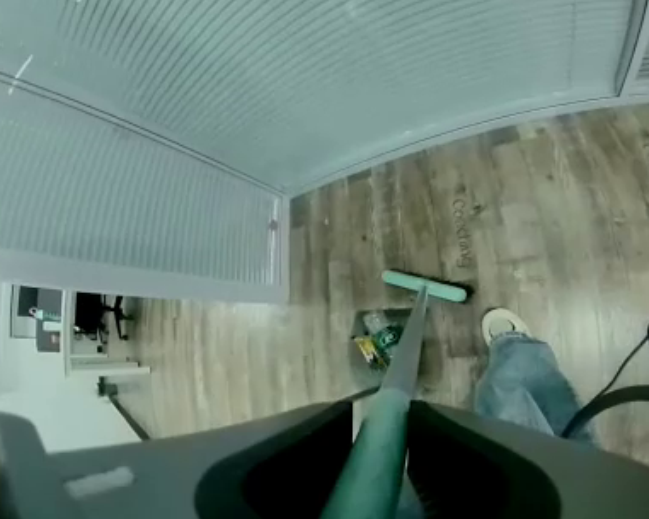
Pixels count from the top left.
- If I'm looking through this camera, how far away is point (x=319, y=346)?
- Its depth is about 904 mm.
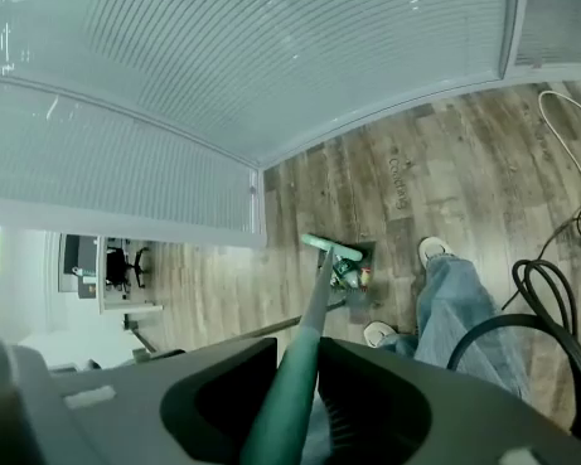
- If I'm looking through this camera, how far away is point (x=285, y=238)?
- Its depth is about 949 mm.
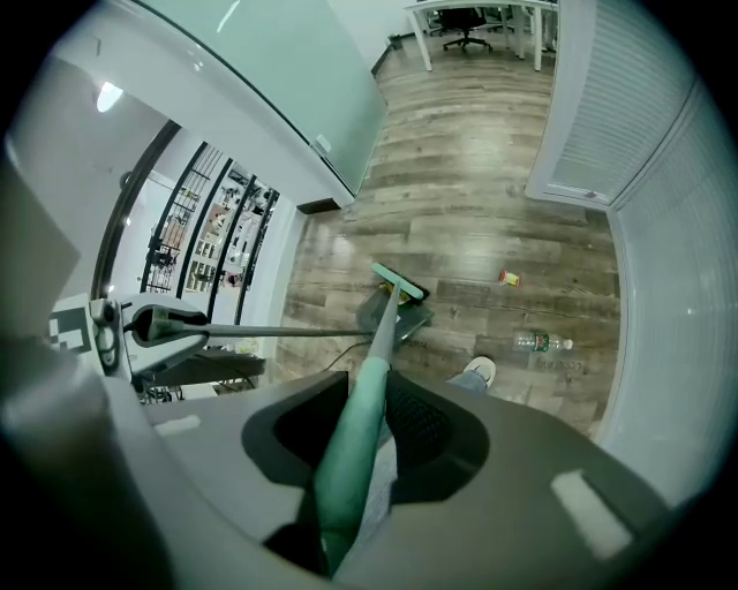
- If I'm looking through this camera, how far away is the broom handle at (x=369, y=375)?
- Its depth is about 107 mm.
